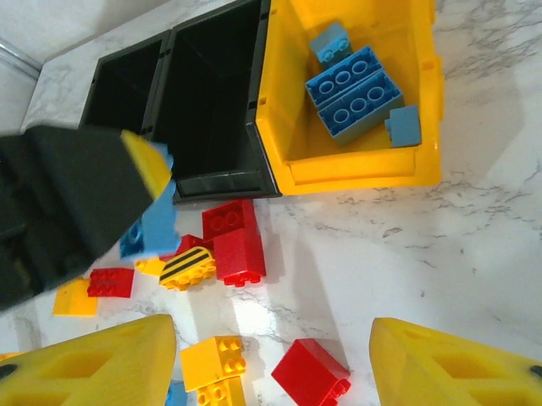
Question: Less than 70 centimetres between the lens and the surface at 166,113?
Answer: Yes

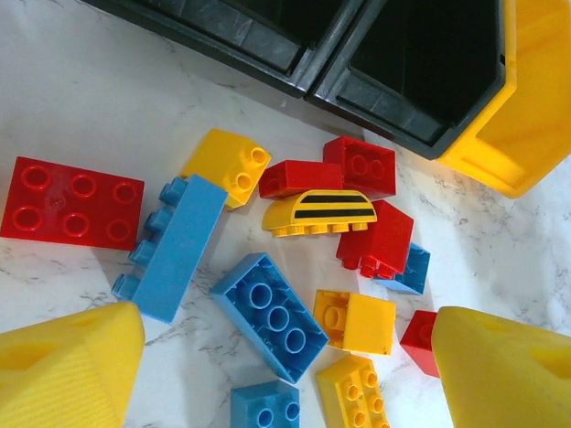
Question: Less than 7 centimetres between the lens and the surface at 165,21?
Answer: No

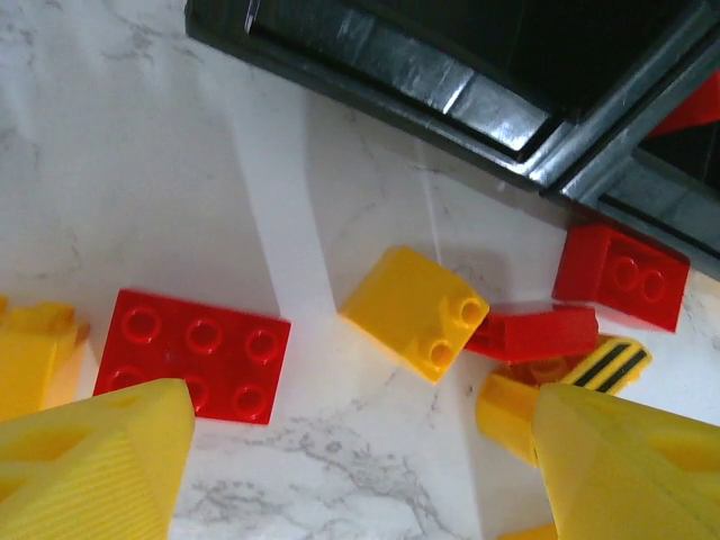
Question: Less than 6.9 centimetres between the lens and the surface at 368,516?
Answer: No

